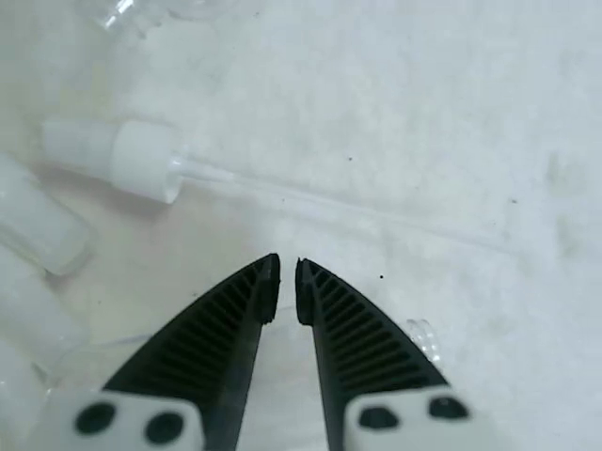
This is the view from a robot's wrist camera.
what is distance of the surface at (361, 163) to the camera 16.5 centimeters
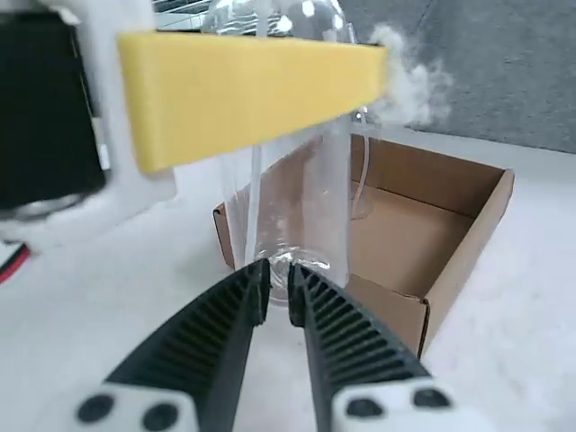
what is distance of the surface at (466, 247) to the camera 27.3 centimeters
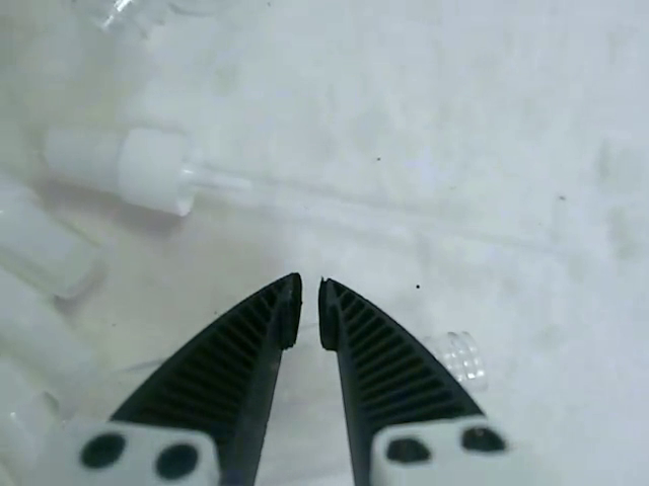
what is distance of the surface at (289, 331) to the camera 12.6 centimeters
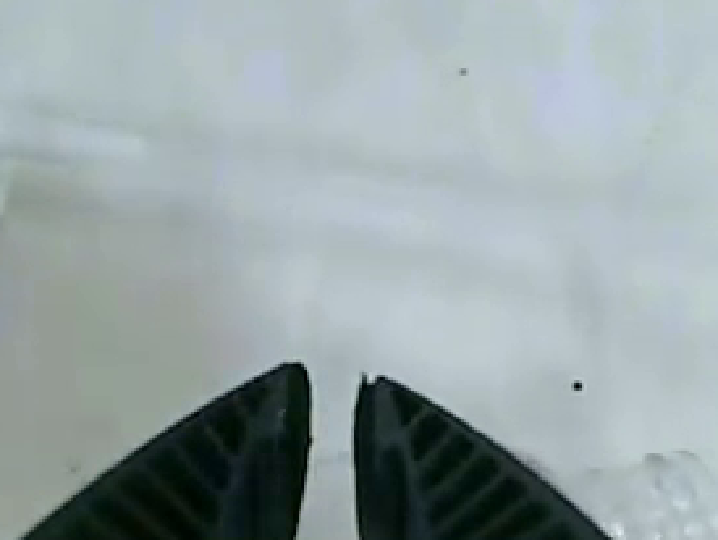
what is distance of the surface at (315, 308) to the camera 16.1 centimeters
